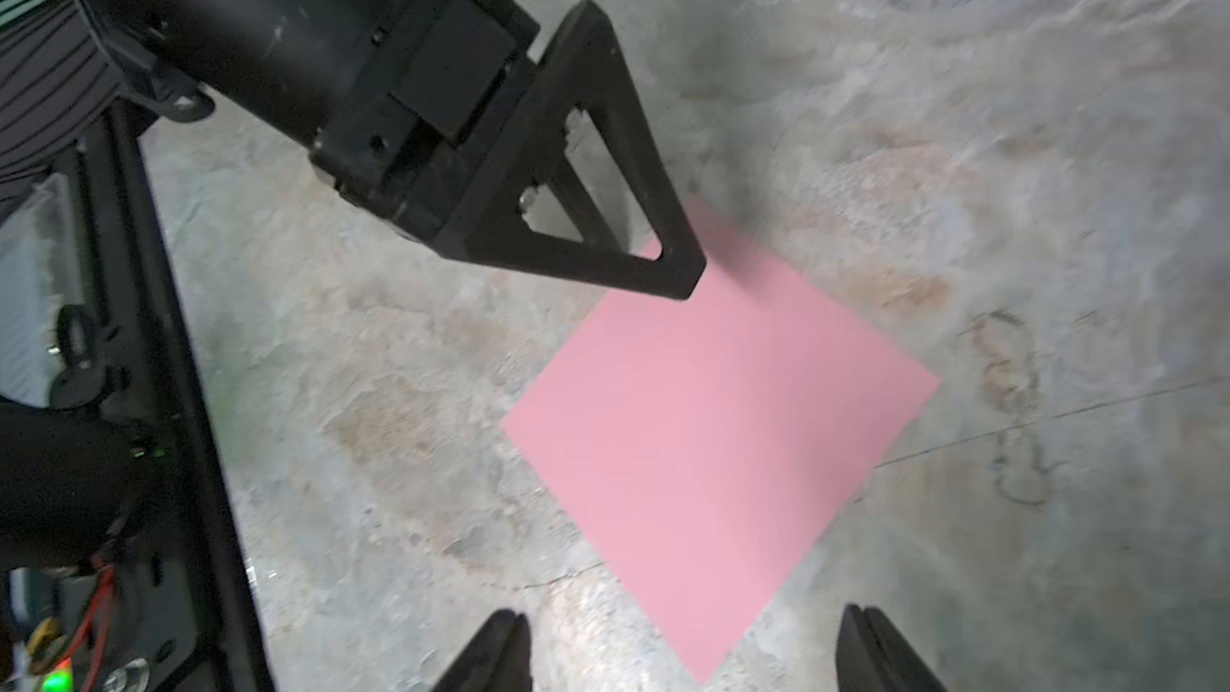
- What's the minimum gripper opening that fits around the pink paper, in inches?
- About 4.7 inches.
